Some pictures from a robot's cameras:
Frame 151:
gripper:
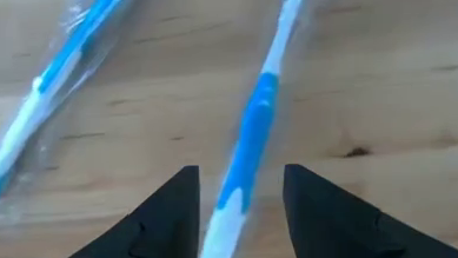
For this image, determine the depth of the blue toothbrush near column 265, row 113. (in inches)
6.6 inches

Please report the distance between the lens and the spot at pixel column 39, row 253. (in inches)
6.9 inches

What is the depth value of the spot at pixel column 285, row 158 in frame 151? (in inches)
6.8 inches

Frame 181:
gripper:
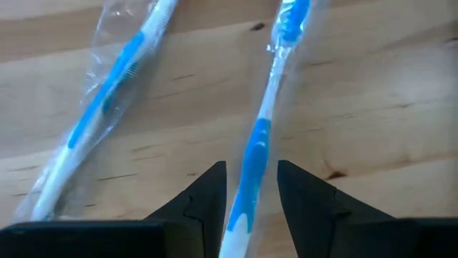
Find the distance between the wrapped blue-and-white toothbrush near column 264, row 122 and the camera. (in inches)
4.9 inches

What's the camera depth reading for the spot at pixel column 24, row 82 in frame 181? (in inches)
4.4 inches

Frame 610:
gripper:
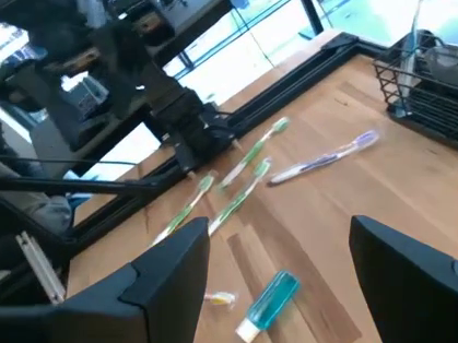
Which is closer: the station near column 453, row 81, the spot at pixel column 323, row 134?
the station near column 453, row 81

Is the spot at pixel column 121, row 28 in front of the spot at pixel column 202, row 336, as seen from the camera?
yes

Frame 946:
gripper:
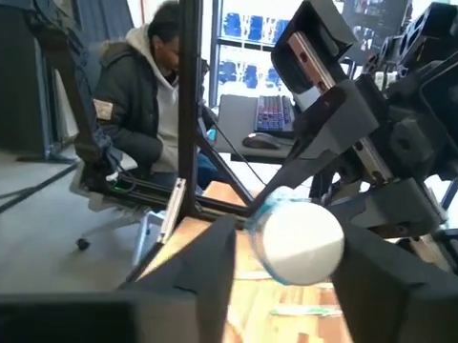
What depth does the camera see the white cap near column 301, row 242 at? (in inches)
3.1 inches

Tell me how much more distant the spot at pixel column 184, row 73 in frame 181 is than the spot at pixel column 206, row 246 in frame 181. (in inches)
2.2 inches

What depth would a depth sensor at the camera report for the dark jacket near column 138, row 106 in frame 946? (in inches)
52.4 inches

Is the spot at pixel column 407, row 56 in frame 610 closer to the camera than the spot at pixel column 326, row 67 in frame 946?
no

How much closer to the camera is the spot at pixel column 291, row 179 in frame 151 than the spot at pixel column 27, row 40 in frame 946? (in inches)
87.9 inches

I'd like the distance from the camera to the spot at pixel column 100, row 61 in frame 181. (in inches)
4.5 inches

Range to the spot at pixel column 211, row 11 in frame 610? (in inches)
41.7 inches

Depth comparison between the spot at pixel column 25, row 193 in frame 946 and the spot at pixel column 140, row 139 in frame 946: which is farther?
the spot at pixel column 25, row 193 in frame 946

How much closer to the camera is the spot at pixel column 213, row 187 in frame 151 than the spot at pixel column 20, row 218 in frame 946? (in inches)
70.9 inches

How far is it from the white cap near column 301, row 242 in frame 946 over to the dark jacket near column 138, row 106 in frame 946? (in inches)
53.0 inches

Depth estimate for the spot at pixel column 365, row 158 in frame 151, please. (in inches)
7.0 inches

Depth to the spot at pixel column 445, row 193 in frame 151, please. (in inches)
7.3 inches

